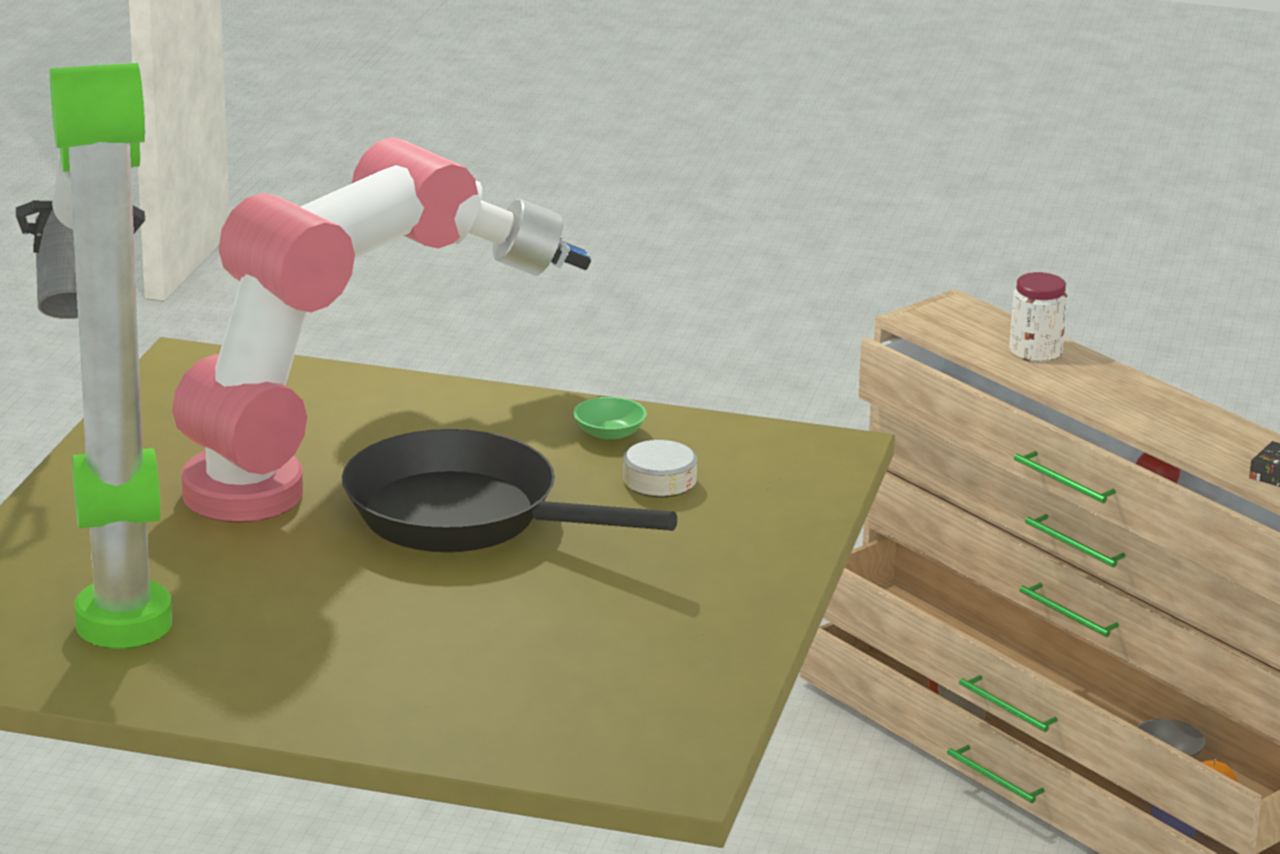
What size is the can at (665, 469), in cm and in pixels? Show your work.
Real span ≈ 8.3 cm
Edge pixels: (623, 469), (696, 469)
Span in pixels = 696 - 623 = 73 px
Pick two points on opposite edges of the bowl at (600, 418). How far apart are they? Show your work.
Real span ≈ 8.2 cm
Edge pixels: (575, 418), (644, 418)
Span in pixels = 644 - 575 = 69 px
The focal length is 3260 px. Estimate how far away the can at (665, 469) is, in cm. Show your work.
Distance = focal length × real span / span in pixels = 3260 × 8.3 / 73 = 370.7 cm
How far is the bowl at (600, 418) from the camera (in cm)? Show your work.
Distance = focal length × real span / span in pixels = 3260 × 8.2 / 69 = 387.4 cm
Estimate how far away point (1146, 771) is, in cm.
452.5
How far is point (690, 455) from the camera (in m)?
3.75
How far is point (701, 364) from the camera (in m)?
6.08
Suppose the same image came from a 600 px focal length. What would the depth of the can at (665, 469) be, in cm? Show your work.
Distance = focal length × real span / span in pixels = 600 × 8.3 / 73 = 68.2 cm
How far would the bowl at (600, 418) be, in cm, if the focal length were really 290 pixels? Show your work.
Distance = focal length × real span / span in pixels = 290 × 8.2 / 69 = 34.5 cm
